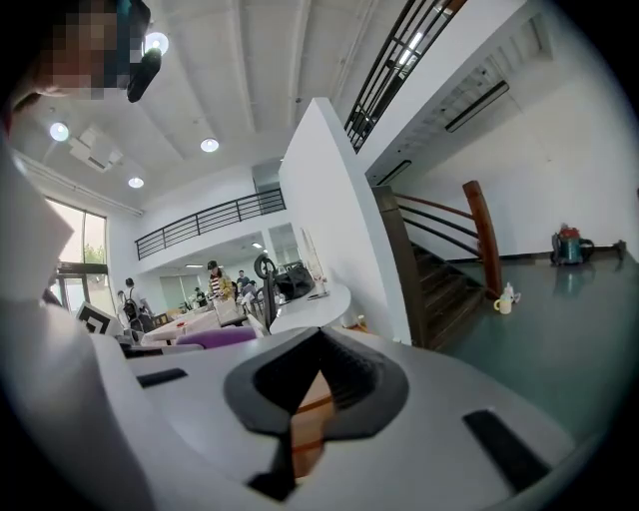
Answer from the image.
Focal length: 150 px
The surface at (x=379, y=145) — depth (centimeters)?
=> 195 cm
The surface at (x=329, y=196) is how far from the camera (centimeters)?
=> 101 cm
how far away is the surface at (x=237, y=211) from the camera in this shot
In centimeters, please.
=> 423 cm
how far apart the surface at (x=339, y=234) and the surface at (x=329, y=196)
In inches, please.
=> 11 in
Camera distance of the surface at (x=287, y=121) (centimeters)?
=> 433 cm
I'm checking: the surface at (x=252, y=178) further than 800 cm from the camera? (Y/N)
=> N
